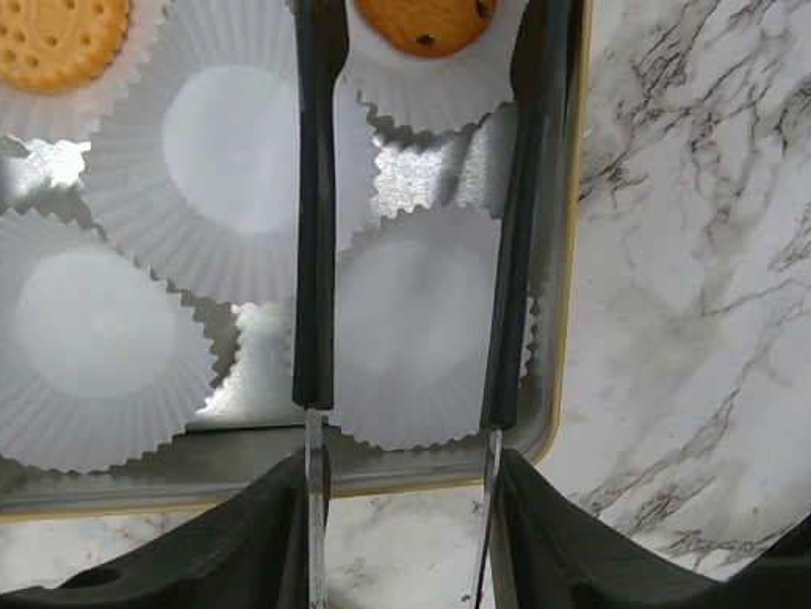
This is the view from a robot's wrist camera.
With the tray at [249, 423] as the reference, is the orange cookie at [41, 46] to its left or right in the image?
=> left
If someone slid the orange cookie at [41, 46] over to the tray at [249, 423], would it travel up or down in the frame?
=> down
